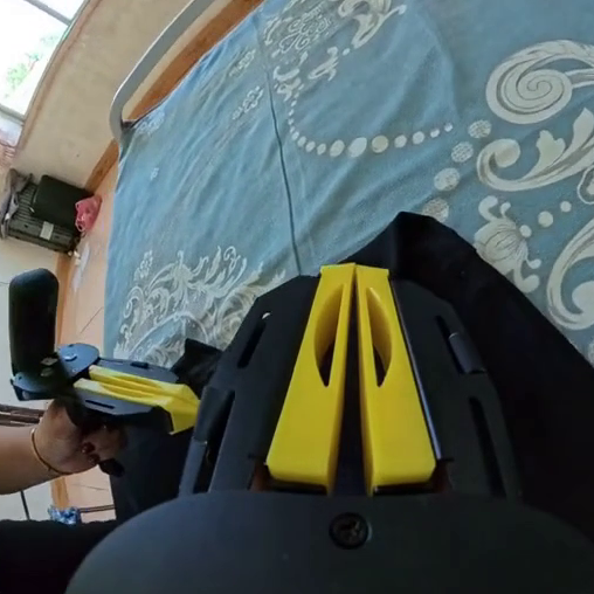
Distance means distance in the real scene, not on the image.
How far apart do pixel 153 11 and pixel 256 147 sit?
2.943 m

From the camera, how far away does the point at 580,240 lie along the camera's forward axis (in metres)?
0.144

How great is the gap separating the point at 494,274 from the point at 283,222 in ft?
0.658

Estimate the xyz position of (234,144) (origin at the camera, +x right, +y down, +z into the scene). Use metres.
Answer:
(-0.089, -0.200, 0.410)

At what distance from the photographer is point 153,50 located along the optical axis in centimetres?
55.6

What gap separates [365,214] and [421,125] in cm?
8.9

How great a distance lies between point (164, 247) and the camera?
47.0 cm

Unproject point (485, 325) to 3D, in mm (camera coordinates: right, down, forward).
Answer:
(107, 18, 167)

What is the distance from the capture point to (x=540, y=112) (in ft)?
0.544

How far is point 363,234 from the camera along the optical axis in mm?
249

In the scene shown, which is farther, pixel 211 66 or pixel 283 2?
pixel 211 66

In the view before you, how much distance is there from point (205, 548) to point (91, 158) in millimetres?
4267

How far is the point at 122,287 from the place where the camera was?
555 millimetres

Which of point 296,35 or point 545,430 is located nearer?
point 545,430

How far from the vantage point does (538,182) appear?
0.165 m

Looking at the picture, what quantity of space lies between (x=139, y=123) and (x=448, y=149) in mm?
773

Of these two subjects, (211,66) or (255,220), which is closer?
(255,220)

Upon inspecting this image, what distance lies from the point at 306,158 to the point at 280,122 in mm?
86

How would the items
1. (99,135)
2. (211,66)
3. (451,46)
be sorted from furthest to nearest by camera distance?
(99,135) → (211,66) → (451,46)

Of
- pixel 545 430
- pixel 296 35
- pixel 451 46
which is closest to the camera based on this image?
pixel 545 430

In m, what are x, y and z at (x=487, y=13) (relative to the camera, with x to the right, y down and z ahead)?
(0.165, -0.265, 0.199)

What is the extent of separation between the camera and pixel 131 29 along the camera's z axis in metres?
2.085

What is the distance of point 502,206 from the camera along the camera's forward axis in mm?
180
